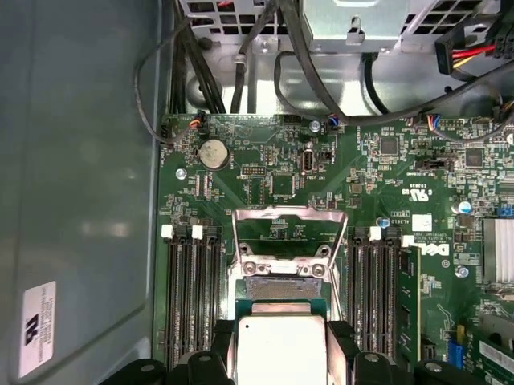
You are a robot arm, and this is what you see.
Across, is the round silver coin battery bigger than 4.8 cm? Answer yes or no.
No.
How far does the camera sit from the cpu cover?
Approximately 21.7 cm.
